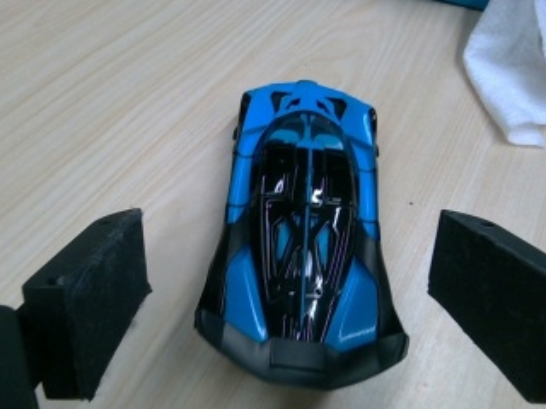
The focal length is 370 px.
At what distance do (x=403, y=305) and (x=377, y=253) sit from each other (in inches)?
1.36

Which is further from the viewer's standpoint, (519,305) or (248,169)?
(248,169)

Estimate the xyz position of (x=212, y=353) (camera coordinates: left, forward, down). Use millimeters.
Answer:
(24, 143, 58)

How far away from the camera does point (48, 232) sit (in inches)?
6.43

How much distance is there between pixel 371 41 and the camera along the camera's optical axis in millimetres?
249

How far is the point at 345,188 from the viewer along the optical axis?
0.148m

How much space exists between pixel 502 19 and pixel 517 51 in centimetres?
2.1

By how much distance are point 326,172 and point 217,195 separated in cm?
5.8

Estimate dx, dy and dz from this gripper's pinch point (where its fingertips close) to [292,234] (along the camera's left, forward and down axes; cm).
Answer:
(-0.3, 2.2, 0.3)

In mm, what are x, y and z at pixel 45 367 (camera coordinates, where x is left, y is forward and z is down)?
(41, 64, 29)

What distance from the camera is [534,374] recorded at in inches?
2.78

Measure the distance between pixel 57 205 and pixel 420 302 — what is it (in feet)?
0.559

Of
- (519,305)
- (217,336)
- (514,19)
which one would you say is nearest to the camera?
(519,305)

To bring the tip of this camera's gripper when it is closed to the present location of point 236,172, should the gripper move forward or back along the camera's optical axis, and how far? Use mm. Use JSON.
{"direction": "forward", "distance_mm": 44}

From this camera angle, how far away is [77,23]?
241 millimetres

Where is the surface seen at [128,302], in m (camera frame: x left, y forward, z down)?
(0.034, 0.085, 0.023)

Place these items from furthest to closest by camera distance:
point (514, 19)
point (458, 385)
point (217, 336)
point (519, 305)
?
1. point (514, 19)
2. point (458, 385)
3. point (217, 336)
4. point (519, 305)

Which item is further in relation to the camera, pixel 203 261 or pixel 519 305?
pixel 203 261

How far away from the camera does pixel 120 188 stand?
0.178 metres

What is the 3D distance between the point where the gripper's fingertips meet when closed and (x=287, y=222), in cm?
2.4

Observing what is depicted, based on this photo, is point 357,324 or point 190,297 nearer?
point 357,324

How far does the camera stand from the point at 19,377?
4.9cm

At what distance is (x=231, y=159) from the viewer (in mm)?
191

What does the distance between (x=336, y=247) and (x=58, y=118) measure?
166 millimetres

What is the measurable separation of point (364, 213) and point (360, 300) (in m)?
0.037

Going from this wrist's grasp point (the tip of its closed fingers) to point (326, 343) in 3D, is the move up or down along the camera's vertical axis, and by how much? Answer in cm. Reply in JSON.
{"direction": "down", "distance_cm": 3.7}

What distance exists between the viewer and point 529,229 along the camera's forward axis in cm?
18.2
